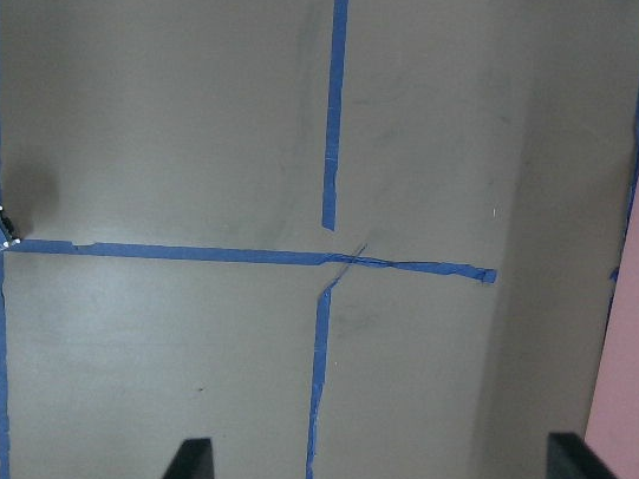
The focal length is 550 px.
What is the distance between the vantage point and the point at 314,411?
1.431ft

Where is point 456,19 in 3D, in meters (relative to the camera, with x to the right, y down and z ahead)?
(0.099, -0.159, 0.395)

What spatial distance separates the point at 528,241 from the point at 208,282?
249mm

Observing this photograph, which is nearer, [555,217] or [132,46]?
[132,46]

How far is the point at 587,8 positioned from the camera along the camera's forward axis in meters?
0.399

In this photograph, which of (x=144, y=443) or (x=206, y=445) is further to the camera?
(x=144, y=443)

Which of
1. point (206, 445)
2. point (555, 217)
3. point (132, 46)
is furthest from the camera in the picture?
point (555, 217)

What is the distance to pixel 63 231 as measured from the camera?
0.405 m

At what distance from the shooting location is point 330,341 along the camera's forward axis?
1.404 ft

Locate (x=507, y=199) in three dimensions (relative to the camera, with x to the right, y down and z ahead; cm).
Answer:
(14.4, -3.0, 41.8)

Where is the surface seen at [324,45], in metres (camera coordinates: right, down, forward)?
(0.003, -0.138, 0.394)

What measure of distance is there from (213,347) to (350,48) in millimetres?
245

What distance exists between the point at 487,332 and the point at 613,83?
0.212m

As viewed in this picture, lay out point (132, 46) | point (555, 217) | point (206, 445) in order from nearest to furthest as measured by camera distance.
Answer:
point (206, 445)
point (132, 46)
point (555, 217)

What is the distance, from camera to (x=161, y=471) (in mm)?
437

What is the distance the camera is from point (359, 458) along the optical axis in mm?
445

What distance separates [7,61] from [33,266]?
0.144 metres

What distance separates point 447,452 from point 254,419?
0.161 metres

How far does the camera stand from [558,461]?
0.135 metres

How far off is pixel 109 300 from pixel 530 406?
346 mm

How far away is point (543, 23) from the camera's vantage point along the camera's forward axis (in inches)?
15.70

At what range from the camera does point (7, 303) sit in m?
0.411
